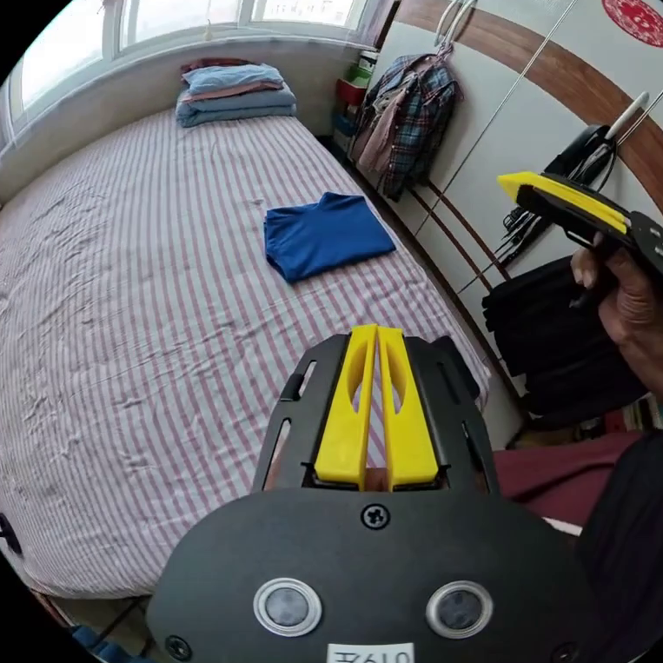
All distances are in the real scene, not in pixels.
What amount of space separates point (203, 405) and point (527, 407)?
1532 millimetres

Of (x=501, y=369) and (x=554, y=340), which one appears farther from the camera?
(x=501, y=369)

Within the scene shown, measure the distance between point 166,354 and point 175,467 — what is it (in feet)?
0.92

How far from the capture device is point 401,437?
6.9cm

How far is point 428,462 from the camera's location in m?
0.06

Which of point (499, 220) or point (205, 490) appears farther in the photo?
point (499, 220)

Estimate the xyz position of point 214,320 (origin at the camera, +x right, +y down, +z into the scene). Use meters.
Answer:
(-0.314, -0.029, 0.618)

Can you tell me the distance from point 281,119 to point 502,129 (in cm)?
116.4

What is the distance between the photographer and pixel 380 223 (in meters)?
0.81

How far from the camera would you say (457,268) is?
1.41 meters

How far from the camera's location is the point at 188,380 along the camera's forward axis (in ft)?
1.82

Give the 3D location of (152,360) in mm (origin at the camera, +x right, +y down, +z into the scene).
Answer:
(-477, 75, 555)

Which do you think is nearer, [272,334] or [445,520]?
[445,520]

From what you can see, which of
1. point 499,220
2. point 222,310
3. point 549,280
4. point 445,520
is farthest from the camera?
point 499,220

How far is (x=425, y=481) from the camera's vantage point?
5.8 cm

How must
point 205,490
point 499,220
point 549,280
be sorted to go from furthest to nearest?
point 499,220, point 549,280, point 205,490

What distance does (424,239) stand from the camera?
155.5 cm

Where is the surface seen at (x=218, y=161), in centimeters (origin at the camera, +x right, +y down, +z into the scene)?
(-50.7, -71.0, 84.0)

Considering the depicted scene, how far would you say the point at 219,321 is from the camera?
619 mm

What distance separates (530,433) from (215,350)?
1.85 metres

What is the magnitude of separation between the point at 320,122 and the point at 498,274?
1898 millimetres

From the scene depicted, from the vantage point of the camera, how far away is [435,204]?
1.32 meters

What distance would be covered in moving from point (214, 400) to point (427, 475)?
1.956 ft
